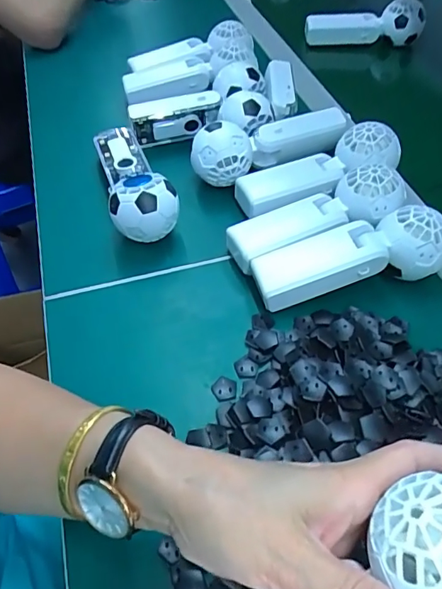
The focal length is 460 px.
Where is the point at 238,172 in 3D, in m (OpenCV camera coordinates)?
(0.018, -0.123, 0.470)

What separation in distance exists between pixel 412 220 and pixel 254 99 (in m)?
0.222

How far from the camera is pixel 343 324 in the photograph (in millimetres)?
369

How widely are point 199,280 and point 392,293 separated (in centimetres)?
17.2

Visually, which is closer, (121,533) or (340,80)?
(121,533)

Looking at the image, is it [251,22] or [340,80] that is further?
[340,80]

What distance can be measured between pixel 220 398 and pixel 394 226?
206mm

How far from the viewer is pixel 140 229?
16.41 inches

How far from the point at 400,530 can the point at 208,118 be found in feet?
1.541

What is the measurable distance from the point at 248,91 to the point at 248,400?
358 millimetres

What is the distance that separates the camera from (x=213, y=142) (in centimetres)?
46.1

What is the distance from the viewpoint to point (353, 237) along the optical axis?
0.393 m

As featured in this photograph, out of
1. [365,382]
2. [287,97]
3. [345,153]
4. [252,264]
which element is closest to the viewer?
[365,382]

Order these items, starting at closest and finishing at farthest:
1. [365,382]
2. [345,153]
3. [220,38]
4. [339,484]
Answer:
[339,484]
[365,382]
[345,153]
[220,38]

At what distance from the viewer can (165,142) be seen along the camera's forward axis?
1.802ft

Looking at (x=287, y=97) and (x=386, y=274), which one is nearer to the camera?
(x=386, y=274)

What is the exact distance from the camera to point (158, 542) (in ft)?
0.928

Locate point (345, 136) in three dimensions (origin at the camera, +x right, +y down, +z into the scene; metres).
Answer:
(0.126, -0.160, 0.472)

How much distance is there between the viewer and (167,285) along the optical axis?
425mm

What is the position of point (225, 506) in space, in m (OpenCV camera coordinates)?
(0.002, 0.087, 0.189)

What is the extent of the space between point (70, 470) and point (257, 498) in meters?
0.099

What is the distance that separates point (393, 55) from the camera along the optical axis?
75.0 cm

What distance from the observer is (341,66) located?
77.9 centimetres
